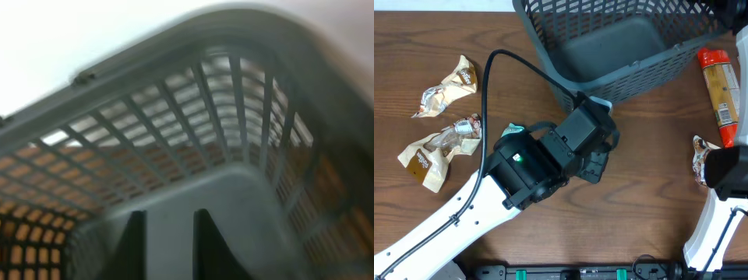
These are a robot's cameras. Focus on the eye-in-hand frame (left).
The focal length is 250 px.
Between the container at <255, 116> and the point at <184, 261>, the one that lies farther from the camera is the point at <184, 261>.
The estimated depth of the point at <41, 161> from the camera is 11.3 inches.
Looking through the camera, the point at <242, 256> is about 13.6 inches away.
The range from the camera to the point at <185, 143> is 13.0 inches.
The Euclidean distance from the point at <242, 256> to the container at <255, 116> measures 7.7 inches.
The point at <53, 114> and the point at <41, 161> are 3.2 inches apart.
